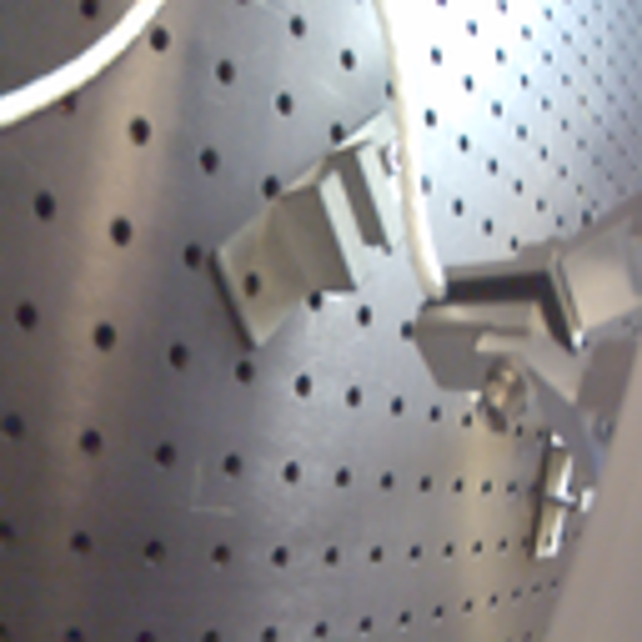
So how far away from us is the spot at <27, 42> in this picture, in cm?
Answer: The camera sees the spot at <27, 42> at a depth of 12.9 cm.
What's farther from the viewpoint: the spot at <142, 509> or the spot at <408, 614>?
Answer: Comparing the spot at <408, 614> and the spot at <142, 509>, the more distant object is the spot at <408, 614>.
depth from camera for the spot at <288, 393>
I need it in cm.
Answer: Seen from the camera, the spot at <288, 393> lies at a depth of 18.8 cm.
the camera and the spot at <308, 368> less than 40 cm apart? (yes/no)
Answer: yes
distance camera the spot at <243, 338>
I need it in cm.
Answer: The range from the camera to the spot at <243, 338> is 17.6 cm.
From this vantage point, how far off is the spot at <534, 448>, in cm?
Answer: The spot at <534, 448> is at a depth of 28.8 cm.
I'm wondering how far the spot at <534, 448> is from the spot at <27, 42>. I need it in cm.
Answer: Straight-line distance, the spot at <27, 42> to the spot at <534, 448>: 28.7 cm.
How far is the spot at <142, 509> away from the spot at <243, 338>, in cm?
Answer: distance from the spot at <142, 509> to the spot at <243, 338> is roughly 5.4 cm
